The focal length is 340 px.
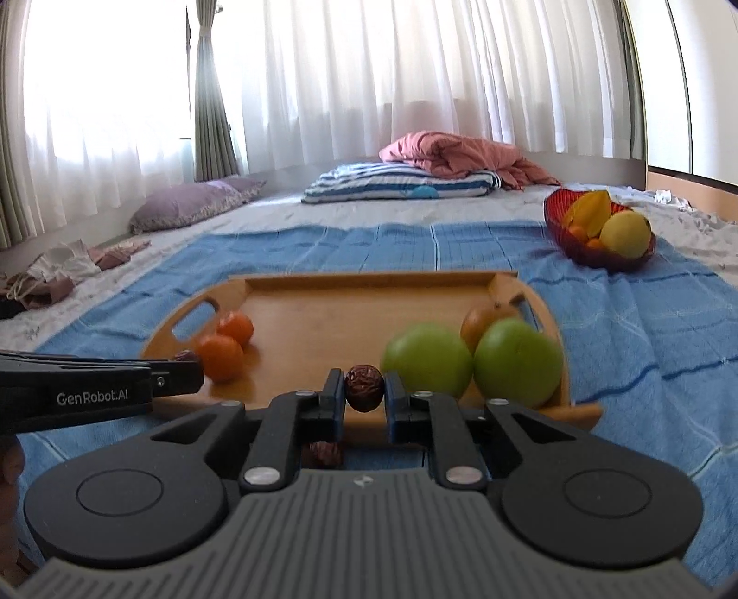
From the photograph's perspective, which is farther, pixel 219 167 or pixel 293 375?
pixel 219 167

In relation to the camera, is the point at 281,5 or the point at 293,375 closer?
the point at 293,375

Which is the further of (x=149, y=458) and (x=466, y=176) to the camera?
(x=466, y=176)

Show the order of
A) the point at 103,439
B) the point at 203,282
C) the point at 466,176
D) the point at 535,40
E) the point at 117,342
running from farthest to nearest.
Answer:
1. the point at 535,40
2. the point at 466,176
3. the point at 203,282
4. the point at 117,342
5. the point at 103,439

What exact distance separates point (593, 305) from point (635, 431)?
0.638 ft

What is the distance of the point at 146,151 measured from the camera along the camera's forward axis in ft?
4.077

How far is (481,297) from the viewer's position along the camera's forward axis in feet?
1.251

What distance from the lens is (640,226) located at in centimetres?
39.6

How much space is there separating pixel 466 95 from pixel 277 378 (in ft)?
5.640

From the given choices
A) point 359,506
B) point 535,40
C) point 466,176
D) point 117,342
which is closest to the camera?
point 359,506

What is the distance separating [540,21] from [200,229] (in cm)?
187.8

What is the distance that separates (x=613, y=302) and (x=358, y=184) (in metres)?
1.013

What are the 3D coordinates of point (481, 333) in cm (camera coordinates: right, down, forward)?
(8.4, 2.6, 25.0)

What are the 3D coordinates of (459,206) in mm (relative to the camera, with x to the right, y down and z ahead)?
(262, -268, 958)

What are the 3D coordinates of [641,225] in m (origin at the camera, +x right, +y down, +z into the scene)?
(0.415, -0.110, 0.396)

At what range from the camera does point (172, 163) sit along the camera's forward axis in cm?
142.7

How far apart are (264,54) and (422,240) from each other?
160.5cm

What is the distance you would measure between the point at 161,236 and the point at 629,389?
54.55 inches

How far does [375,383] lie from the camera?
0.134 meters

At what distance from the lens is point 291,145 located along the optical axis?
170.0 centimetres

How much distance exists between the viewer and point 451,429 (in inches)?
3.03

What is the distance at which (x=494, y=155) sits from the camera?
4.033ft

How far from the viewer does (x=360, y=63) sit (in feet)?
4.780
